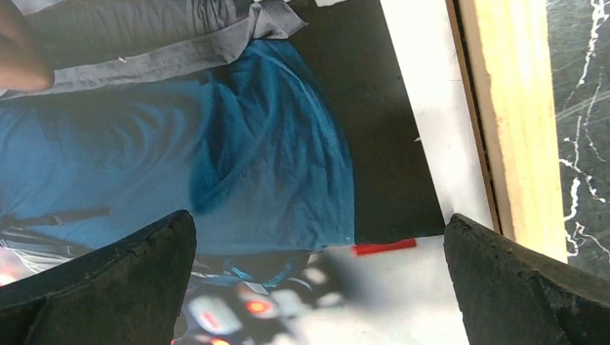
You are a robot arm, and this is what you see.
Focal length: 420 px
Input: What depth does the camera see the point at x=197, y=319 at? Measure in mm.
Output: Estimated at 195 mm.
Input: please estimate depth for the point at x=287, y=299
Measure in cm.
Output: The depth is 18.3 cm.
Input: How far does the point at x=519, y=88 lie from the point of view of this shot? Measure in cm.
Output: The point at x=519, y=88 sits about 10.2 cm away.
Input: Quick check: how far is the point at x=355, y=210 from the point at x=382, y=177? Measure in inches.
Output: Somewhere around 0.7 in.
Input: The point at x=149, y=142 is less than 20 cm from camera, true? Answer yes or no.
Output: yes
